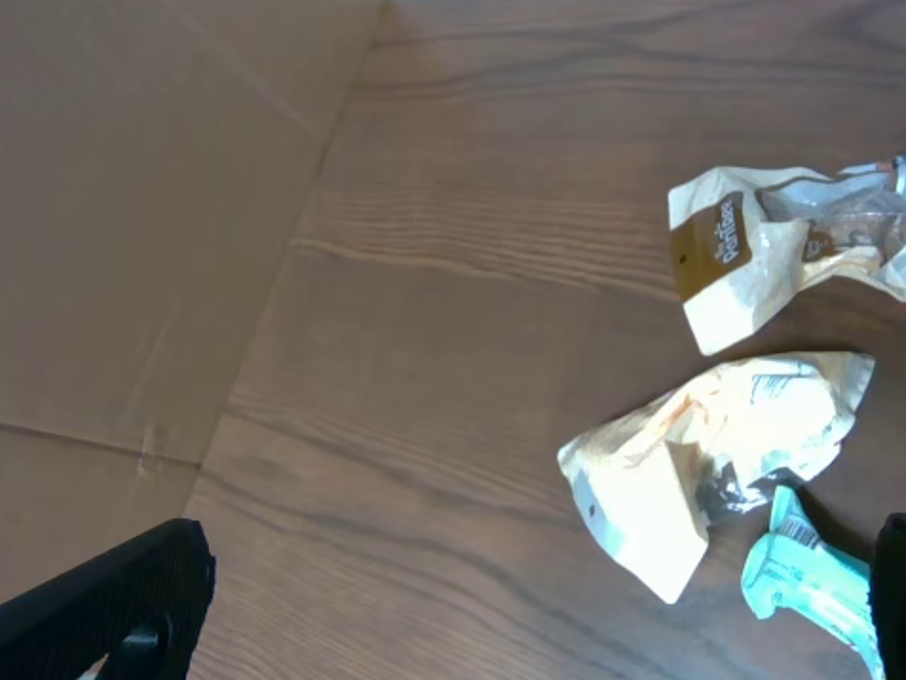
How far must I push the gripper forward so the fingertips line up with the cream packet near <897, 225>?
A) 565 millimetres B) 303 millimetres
B) 303 millimetres
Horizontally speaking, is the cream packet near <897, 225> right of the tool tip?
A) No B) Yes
B) Yes
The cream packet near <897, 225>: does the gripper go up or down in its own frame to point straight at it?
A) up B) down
B) down
